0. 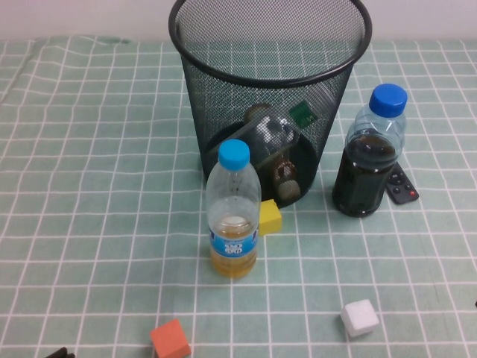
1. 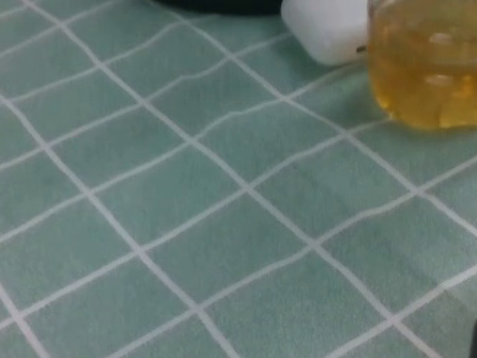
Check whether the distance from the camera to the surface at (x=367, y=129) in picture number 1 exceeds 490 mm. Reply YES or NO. NO
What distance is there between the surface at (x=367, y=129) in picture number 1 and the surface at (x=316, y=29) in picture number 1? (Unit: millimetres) 56 mm
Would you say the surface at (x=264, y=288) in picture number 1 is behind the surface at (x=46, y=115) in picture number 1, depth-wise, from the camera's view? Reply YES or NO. NO
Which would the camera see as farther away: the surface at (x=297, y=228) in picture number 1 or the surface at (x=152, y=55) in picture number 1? the surface at (x=152, y=55) in picture number 1
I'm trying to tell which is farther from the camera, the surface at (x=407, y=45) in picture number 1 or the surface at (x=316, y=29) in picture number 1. the surface at (x=316, y=29) in picture number 1
